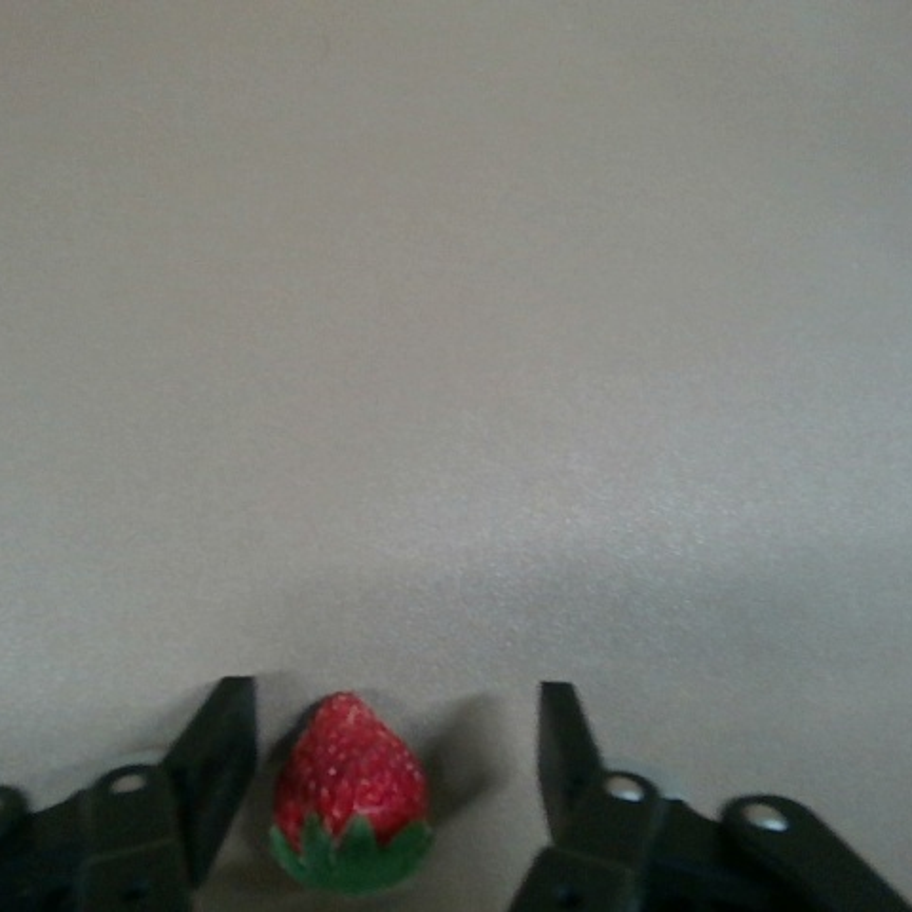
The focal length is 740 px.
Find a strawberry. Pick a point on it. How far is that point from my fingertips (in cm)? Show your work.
Where the fingertips would meet: pixel (396, 742), depth ≈ 16.4 cm
Strawberry: pixel (350, 802), depth ≈ 13.4 cm
Forward = object depth - fingertip depth = 13.4 - 16.4 = -3.0 cm
Right of the fingertips ≈ -0.7 cm
Down from the fingertips ≈ -0.1 cm
Total distance = √(forward² + right² + down²) = √((-3.0)² + (-0.7)² + (-0.1)²) = 3.1 cm
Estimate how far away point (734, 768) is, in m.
0.175
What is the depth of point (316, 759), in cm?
14.1
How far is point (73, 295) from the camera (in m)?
0.169
